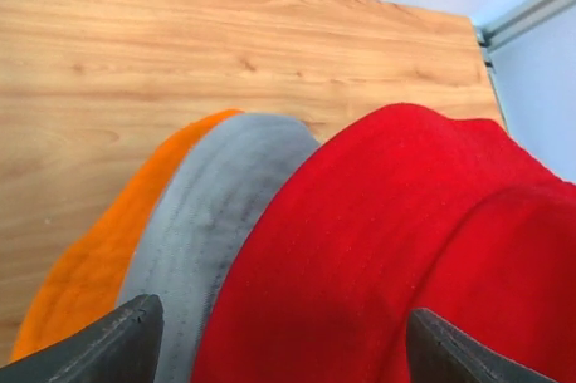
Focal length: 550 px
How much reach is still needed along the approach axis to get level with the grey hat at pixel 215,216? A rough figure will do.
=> about 0.05 m
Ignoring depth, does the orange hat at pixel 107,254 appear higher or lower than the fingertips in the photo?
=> higher
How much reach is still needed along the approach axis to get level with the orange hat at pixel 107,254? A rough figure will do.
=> about 0.04 m
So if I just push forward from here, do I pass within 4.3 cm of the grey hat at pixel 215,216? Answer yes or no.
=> yes
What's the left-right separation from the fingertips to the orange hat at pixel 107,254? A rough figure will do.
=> left 0.06 m
